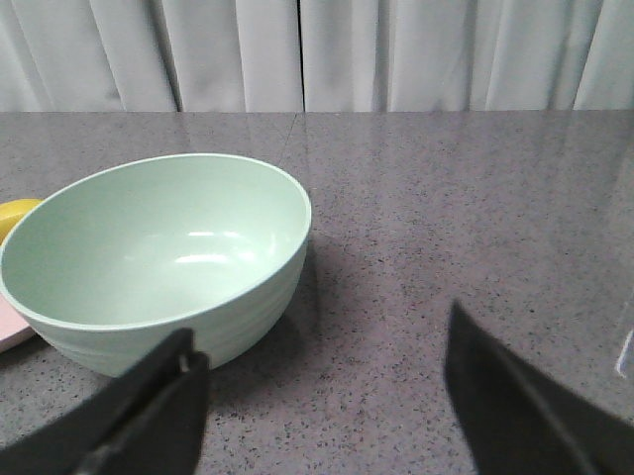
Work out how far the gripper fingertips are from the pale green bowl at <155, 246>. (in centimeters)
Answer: Approximately 32.1 cm
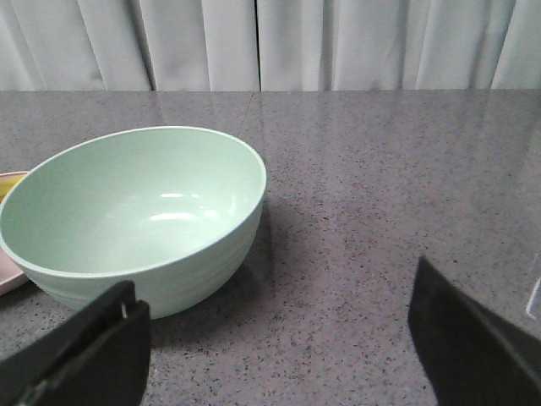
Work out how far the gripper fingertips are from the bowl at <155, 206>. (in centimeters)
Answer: Approximately 31.7 cm
